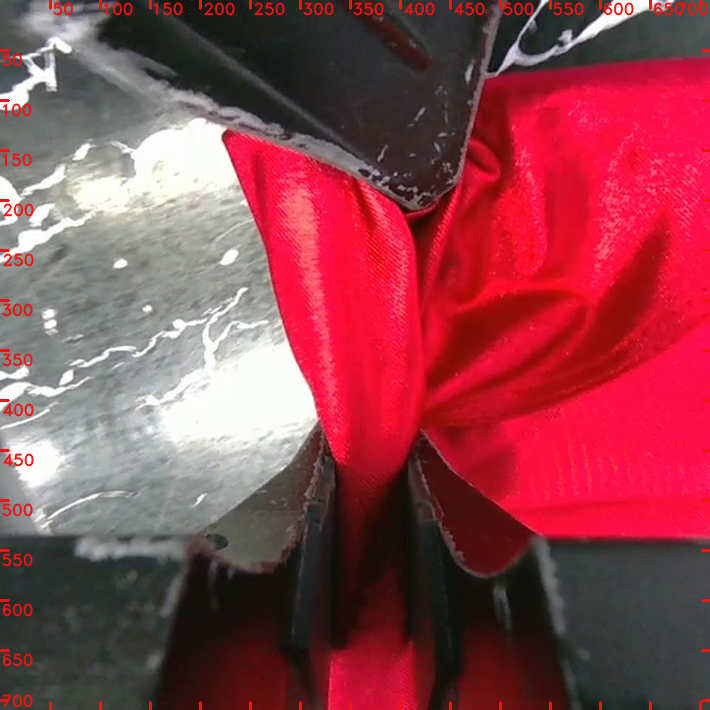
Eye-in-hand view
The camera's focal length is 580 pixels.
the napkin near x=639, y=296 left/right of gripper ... right
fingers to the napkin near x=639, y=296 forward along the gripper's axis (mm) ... 18
